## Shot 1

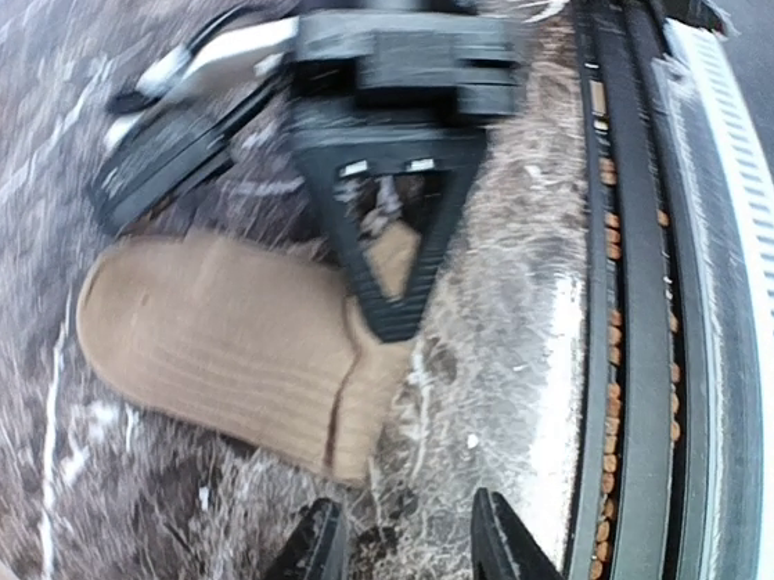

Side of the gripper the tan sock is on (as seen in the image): left
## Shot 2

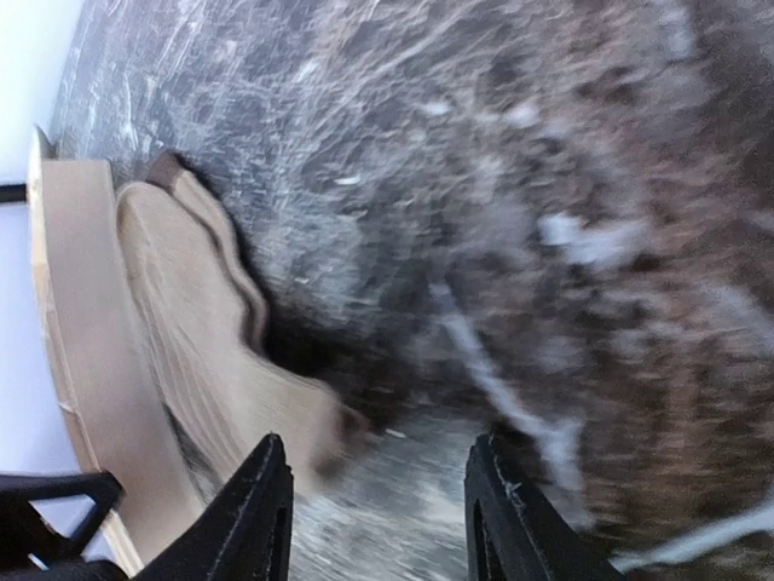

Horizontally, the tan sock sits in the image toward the left.
